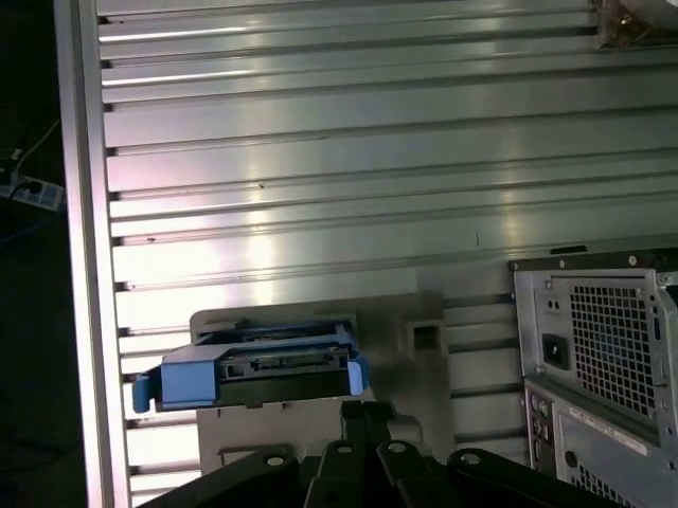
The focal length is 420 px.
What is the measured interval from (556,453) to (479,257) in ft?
0.536

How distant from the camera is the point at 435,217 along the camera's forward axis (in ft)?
1.221

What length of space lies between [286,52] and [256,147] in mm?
91

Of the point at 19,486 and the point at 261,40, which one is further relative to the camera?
the point at 19,486

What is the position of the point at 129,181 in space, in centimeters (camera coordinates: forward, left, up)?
(36.8, 18.3, 7.0)

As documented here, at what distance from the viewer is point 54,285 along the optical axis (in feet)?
3.823

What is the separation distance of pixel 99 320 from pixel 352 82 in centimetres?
30.8

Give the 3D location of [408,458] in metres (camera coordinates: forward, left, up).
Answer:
(0.113, -0.019, -0.054)

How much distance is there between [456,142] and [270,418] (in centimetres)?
28.9

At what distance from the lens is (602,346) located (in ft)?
0.891

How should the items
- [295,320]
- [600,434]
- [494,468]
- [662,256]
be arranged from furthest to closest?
[295,320] > [600,434] > [662,256] > [494,468]

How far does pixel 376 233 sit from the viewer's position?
0.371m

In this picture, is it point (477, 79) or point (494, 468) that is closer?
point (494, 468)

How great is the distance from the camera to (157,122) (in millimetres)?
371

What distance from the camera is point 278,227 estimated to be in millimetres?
369

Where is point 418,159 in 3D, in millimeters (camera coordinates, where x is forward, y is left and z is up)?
(373, -73, 90)

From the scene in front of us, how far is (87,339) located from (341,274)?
228 millimetres

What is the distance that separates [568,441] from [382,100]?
31.0cm

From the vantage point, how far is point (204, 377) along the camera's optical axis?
20.6cm

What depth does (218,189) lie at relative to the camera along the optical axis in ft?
1.213

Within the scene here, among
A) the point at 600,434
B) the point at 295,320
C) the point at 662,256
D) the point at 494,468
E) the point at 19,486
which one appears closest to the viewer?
the point at 494,468

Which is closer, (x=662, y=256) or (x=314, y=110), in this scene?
(x=662, y=256)

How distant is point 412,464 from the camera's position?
11.0 centimetres
